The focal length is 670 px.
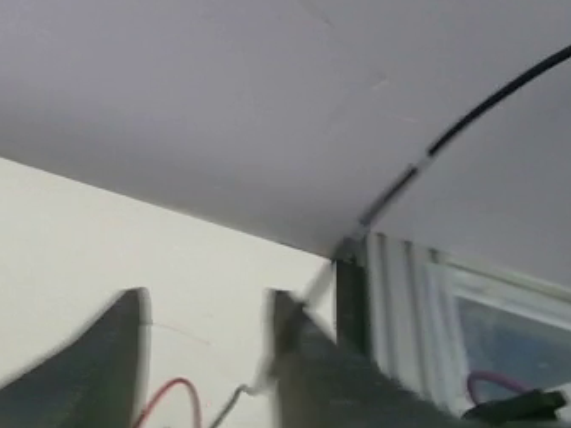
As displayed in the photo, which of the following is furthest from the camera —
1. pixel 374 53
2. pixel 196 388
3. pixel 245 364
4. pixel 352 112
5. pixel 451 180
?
pixel 451 180

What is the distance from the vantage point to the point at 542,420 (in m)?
0.394

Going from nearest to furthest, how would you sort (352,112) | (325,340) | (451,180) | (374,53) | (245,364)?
(325,340) < (245,364) < (374,53) < (352,112) < (451,180)

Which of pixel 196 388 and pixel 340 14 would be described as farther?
pixel 340 14

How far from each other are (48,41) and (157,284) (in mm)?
238

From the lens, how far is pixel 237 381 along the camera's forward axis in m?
0.520

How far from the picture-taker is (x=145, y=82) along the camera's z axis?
0.604 metres

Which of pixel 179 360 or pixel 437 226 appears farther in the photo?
pixel 437 226

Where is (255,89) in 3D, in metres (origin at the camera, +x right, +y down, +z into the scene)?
(-0.028, -0.112, 0.606)

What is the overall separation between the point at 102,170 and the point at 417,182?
0.314 meters

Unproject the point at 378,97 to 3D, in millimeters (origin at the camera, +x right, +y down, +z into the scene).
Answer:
(81, -103, 609)

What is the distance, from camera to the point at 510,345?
26.11 inches

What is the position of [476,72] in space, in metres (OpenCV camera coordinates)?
(0.161, -0.120, 0.588)

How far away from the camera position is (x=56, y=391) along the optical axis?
0.085 meters

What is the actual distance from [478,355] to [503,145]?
195 mm

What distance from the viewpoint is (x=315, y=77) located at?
59.7cm

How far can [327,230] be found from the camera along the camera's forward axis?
0.715 m

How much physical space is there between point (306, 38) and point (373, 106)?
90mm

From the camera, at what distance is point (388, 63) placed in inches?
23.09

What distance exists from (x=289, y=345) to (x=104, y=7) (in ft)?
1.673

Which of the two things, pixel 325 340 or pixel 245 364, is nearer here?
pixel 325 340

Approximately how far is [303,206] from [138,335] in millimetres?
557

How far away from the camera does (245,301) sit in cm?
58.5
